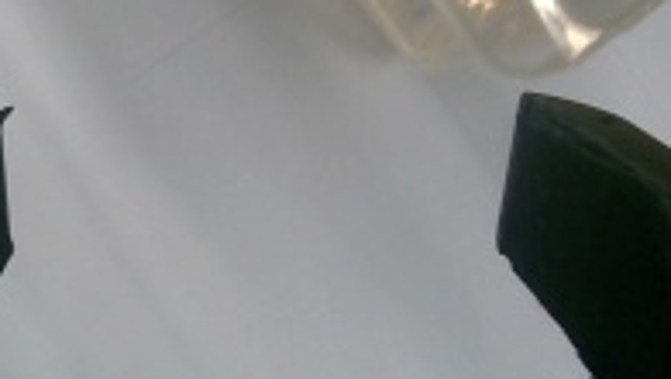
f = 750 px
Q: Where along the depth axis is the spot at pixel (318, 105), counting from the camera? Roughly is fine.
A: Around 16 in.
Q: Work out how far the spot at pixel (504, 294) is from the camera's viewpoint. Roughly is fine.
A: Around 18 in.
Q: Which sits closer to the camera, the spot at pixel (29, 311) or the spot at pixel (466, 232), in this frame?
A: The spot at pixel (29, 311).
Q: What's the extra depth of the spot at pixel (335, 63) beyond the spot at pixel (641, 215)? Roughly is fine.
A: Around 13 in.
